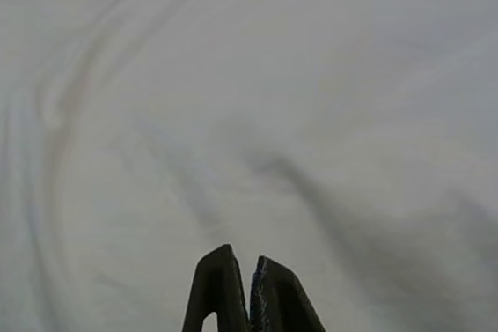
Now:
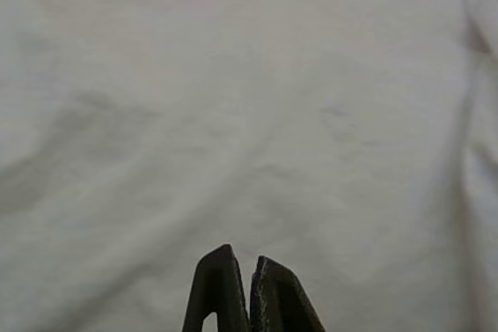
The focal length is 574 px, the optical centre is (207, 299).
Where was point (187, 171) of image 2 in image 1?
out of view
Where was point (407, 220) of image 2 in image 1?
out of view
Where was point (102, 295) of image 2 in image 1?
out of view
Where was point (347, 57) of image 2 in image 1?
out of view
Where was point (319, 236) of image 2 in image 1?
out of view
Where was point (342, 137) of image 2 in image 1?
out of view
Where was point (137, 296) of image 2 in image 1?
out of view
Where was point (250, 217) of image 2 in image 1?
out of view
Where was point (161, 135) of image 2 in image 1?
out of view
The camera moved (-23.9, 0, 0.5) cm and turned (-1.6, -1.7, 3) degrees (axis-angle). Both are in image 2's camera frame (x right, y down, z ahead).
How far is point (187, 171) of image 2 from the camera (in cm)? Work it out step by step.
In image 1: out of view, so can't triangulate
Depth by eye ≈ 32.1 cm
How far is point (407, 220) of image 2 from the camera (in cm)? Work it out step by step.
In image 1: out of view, so can't triangulate
Depth by eye ≈ 30.3 cm
